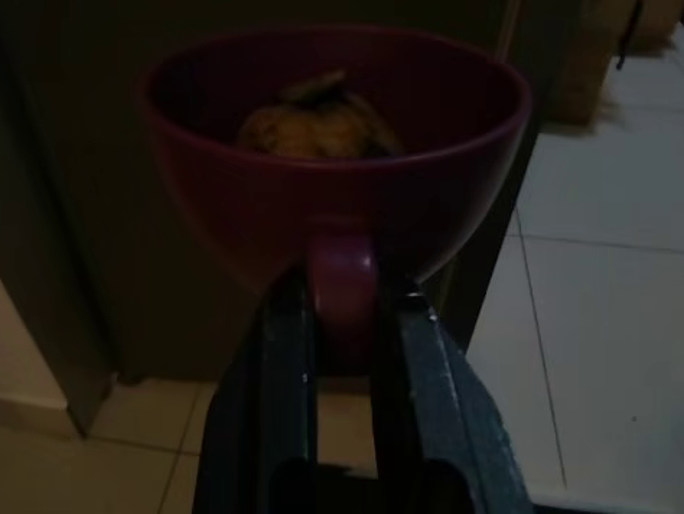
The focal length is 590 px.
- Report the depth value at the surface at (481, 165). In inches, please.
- 4.0 in
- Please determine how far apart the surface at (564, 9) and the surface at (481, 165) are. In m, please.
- 0.450 m
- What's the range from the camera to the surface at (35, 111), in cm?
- 58.8 cm
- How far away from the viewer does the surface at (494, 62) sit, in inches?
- 5.8 in
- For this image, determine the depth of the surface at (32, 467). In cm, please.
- 87.0 cm
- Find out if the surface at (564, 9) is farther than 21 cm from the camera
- Yes
